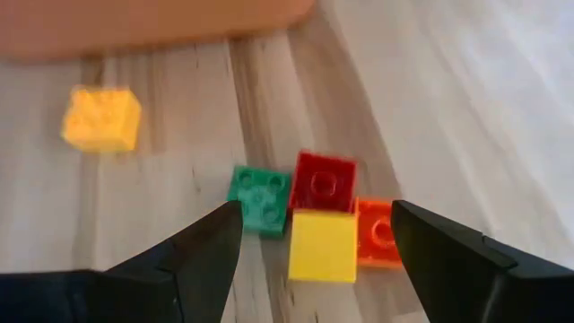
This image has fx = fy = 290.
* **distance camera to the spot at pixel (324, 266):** 12.8 centimeters.
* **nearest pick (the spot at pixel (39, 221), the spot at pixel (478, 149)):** The spot at pixel (39, 221).
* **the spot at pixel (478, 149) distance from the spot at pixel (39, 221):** 26.7 centimeters.
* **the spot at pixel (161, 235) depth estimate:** 15.9 centimeters.
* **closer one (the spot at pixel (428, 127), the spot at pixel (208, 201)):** The spot at pixel (208, 201).
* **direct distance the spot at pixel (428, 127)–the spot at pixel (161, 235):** 17.8 centimeters.
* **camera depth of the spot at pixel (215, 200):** 16.9 centimeters.
